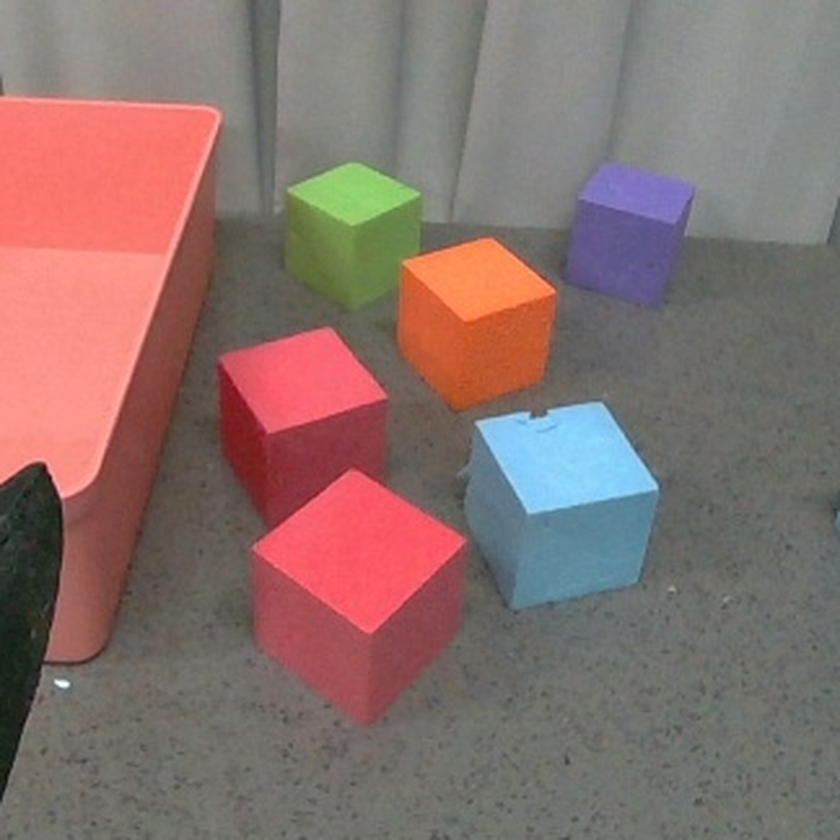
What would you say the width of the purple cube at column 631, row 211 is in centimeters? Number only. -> 6.8
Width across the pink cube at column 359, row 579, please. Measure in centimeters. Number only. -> 8.2
